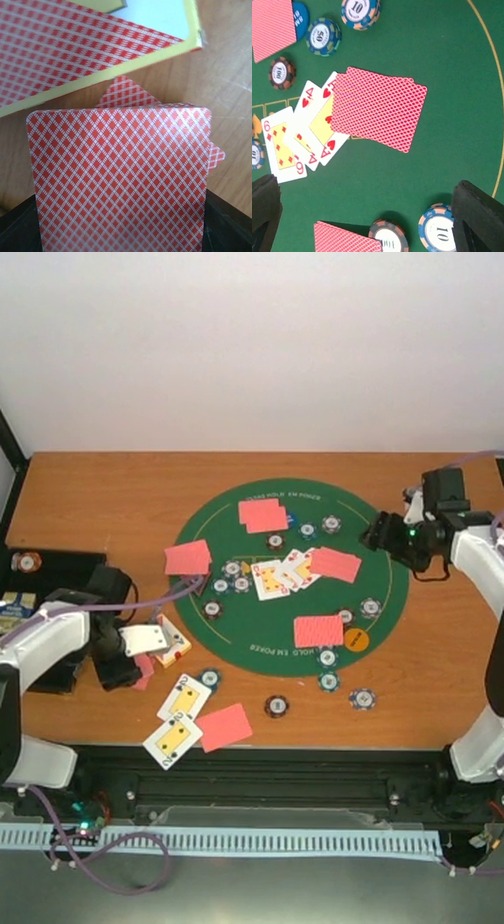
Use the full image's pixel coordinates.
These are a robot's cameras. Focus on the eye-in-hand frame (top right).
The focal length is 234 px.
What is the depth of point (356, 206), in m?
0.24
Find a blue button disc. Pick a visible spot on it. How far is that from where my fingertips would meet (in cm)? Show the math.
Where the fingertips would meet: at (367, 191), depth: about 9.5 cm
Blue button disc: at (300, 16), depth: about 27.8 cm
Forward = object depth - fingertip depth = 27.8 - 9.5 = 18.3 cm
Right of the fingertips: about -7.9 cm
Down from the fingertips: about -14.4 cm
Straight-line distance = sqrt(forward^2 + right^2 + down^2) = sqrt(18.3^2 + (-7.9)^2 + (-14.4)^2) = 24.6 cm
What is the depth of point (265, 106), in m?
0.31
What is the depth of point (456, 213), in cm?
9.1
